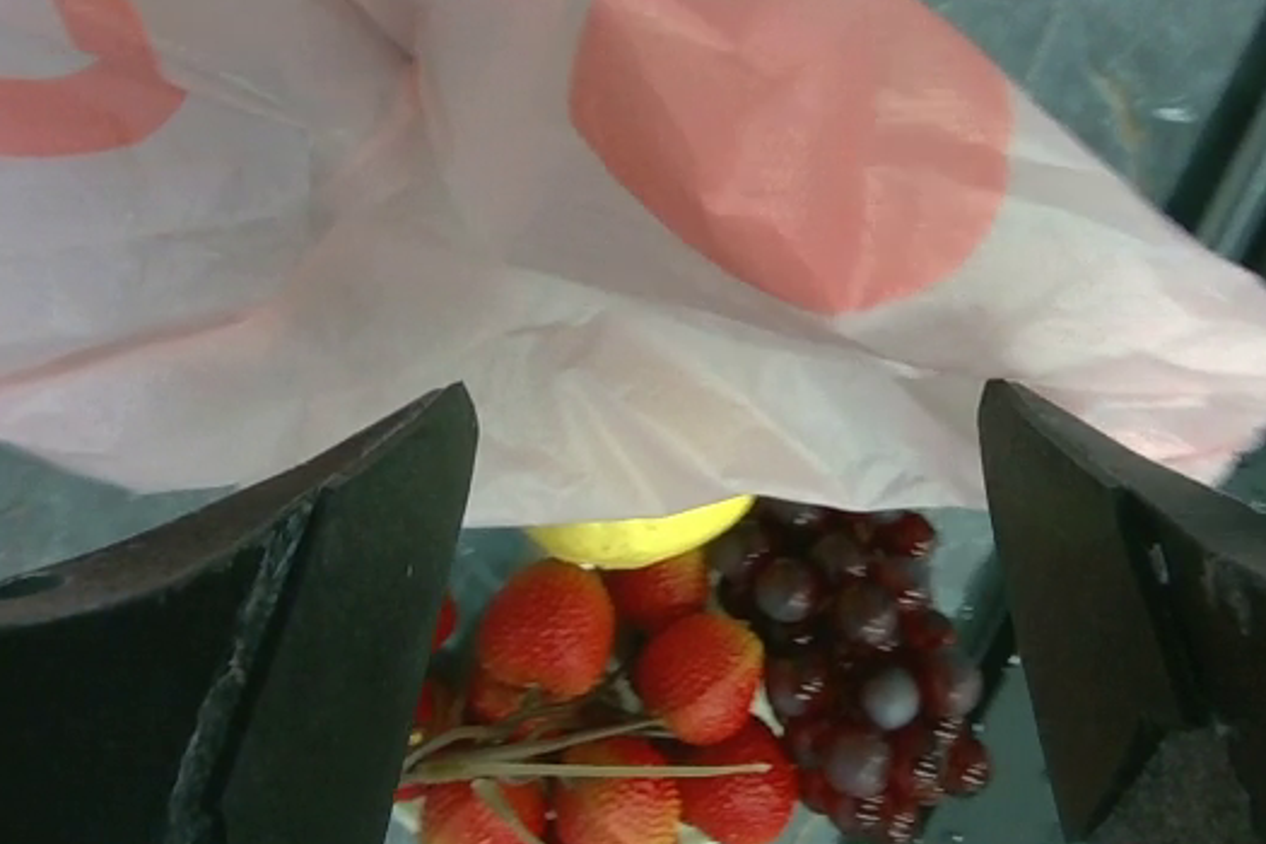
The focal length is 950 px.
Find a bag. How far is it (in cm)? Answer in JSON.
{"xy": [379, 83], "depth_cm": 17.0}
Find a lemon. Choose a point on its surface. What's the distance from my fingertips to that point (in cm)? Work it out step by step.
Where the fingertips would meet: pixel (724, 404), depth ≈ 14.9 cm
Lemon: pixel (616, 546), depth ≈ 26.4 cm
Forward = object depth - fingertip depth = 26.4 - 14.9 = 11.5 cm
Right of the fingertips ≈ -3.2 cm
Down from the fingertips ≈ 5.4 cm
Straight-line distance = √(forward² + right² + down²) = √(11.5² + (-3.2)² + 5.4²) = 13.1 cm
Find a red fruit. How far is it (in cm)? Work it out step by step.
Location: (546, 630)
Edges: (489, 609), (611, 645)
Size in pixels = √((611 - 489)² + (645 - 609)²) = 127 px
True size ≈ 3.8 cm
Depth = focal length · true size / size in pixels = 950 · 3.8 / 127 = 28.4 cm
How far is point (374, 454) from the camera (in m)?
0.111
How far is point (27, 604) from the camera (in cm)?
6.5
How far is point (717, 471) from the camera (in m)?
0.202
